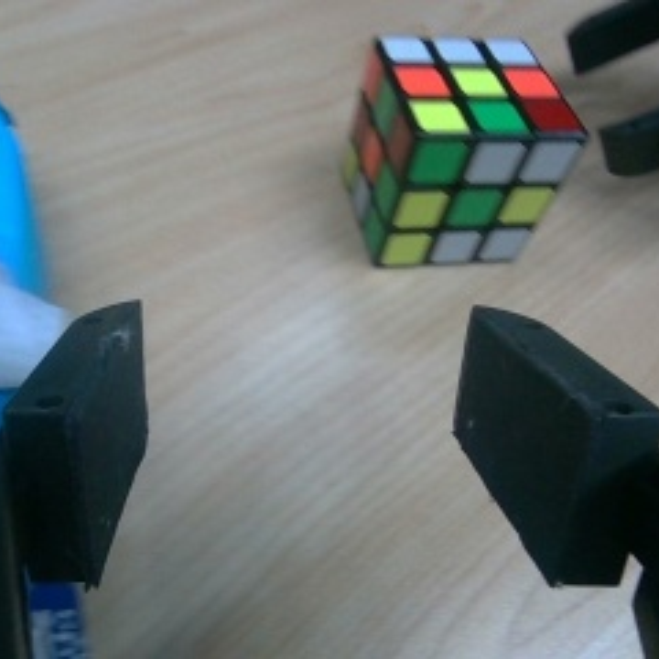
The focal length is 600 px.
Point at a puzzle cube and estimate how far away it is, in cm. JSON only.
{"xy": [465, 130], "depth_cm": 17.4}
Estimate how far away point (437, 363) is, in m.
0.193
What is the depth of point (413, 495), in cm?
16.6
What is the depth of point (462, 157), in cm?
18.0
